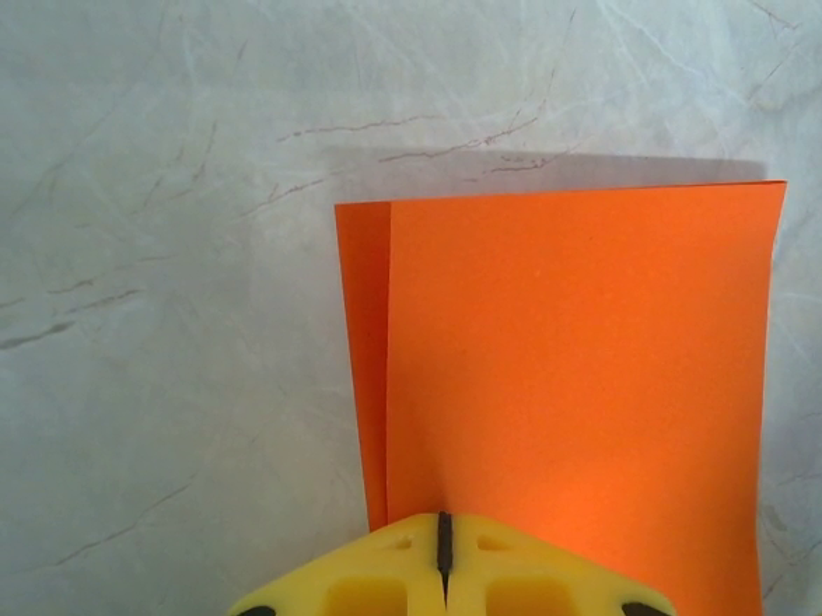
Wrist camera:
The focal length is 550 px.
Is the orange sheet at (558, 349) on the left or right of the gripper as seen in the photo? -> right
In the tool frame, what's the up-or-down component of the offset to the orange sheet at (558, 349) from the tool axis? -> up: 2.8 centimeters
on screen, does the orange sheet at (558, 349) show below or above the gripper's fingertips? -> above
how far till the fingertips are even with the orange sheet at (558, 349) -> 1.8 centimeters
